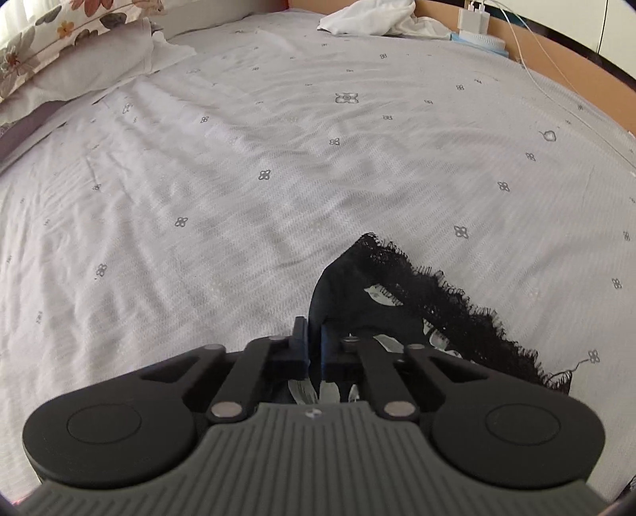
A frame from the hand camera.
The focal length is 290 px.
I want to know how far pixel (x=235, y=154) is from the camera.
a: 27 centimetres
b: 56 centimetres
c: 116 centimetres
a

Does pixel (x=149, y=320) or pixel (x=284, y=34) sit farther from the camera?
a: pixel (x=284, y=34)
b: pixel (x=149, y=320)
a

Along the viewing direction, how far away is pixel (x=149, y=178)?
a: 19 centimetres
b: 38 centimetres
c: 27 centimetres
c

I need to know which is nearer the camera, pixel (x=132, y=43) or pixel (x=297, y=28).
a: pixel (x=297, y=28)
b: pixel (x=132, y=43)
b

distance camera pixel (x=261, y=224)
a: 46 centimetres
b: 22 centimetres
b

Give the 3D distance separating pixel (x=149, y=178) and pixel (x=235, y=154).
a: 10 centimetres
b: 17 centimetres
a

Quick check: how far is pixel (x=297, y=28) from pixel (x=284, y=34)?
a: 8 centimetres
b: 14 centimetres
a

